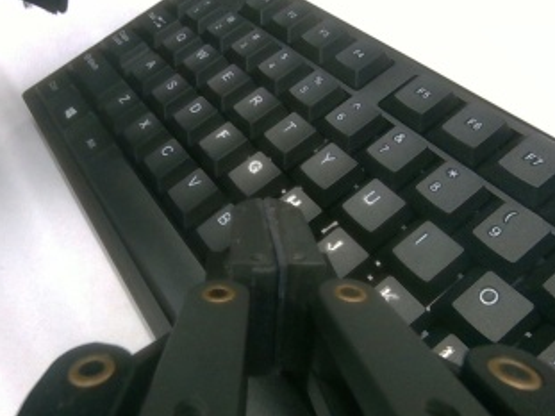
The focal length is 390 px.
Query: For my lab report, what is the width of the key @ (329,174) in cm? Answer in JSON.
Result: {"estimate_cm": 1.7}
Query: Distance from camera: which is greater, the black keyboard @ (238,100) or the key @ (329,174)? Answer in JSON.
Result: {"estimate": "black keyboard"}
